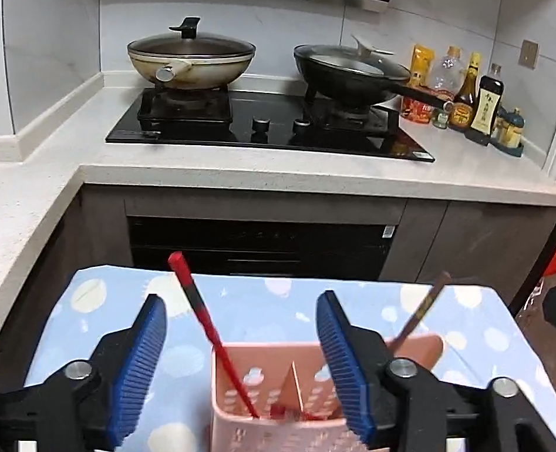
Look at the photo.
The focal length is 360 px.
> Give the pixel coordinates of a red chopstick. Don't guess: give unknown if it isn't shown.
(206, 323)
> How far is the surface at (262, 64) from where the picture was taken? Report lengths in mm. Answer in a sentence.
It's about 1091 mm away.
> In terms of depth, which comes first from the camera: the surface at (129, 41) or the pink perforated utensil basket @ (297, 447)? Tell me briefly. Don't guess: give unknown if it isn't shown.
Closer: the pink perforated utensil basket @ (297, 447)
